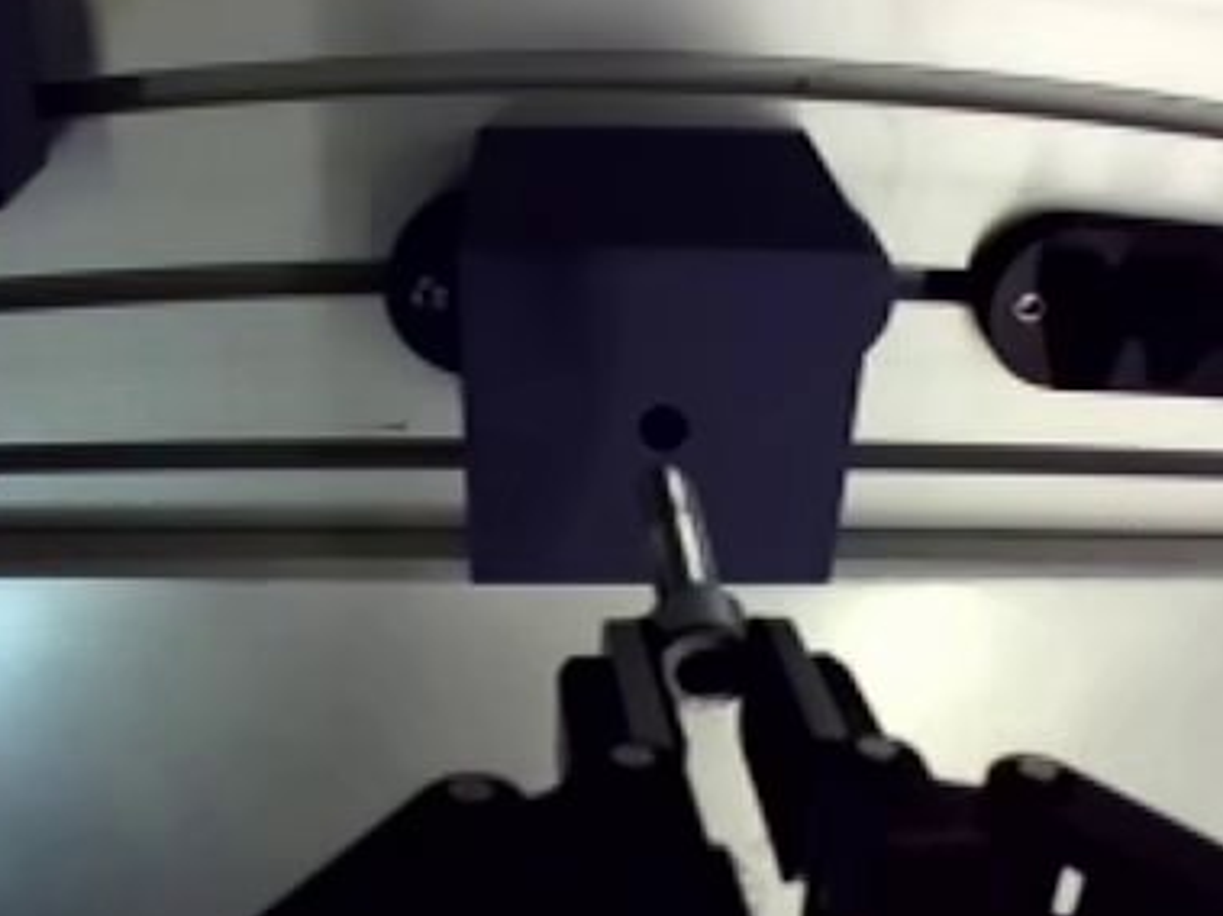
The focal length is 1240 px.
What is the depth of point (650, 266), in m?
0.211
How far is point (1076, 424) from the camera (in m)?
0.301
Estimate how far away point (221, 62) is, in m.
0.257
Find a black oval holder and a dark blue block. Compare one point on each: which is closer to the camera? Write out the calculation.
Black oval holder: at (1140, 304), depth ≈ 25.1 cm
Dark blue block: at (663, 349), depth ≈ 22.0 cm
Depths: 22.0 < 25.1
Closer to the camera: dark blue block
